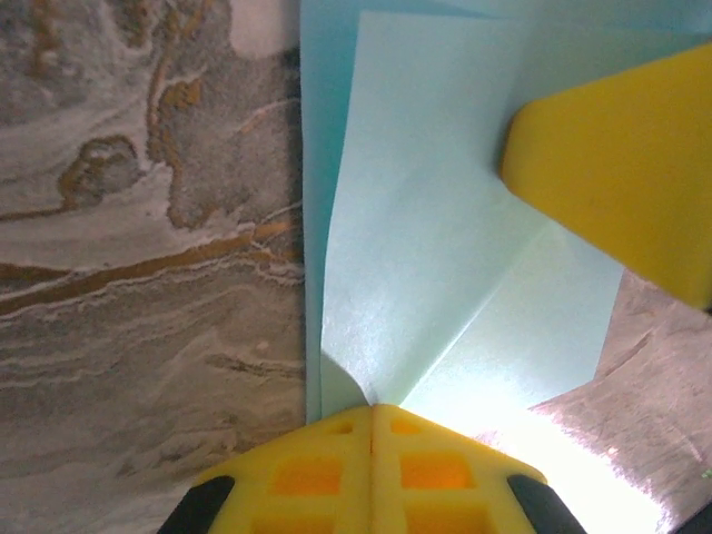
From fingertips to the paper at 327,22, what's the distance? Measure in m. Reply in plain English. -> The distance separating the paper at 327,22 from the fingertips is 0.076 metres.
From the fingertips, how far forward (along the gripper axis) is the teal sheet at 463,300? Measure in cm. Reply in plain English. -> For the fingertips to be even with the teal sheet at 463,300, the arm must advance 1.2 centimetres.
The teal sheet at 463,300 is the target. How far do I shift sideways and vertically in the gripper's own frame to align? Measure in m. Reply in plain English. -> In the end effector's frame, pointing the fingers straight at the teal sheet at 463,300 calls for a shift of 0.020 metres to the right and 0.025 metres up.
